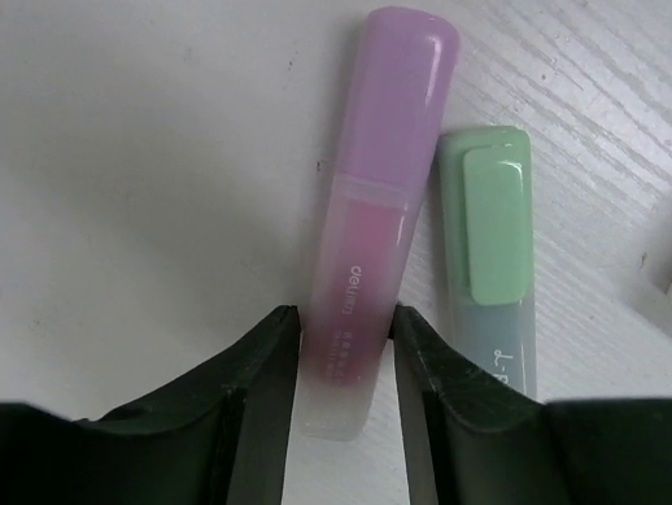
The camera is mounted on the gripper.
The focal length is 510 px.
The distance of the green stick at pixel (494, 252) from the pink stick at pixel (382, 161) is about 38 millimetres.
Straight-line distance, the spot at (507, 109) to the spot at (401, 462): 112 millimetres.
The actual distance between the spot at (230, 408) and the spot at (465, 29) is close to 108 millimetres.
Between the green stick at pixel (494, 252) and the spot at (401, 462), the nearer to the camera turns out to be the green stick at pixel (494, 252).
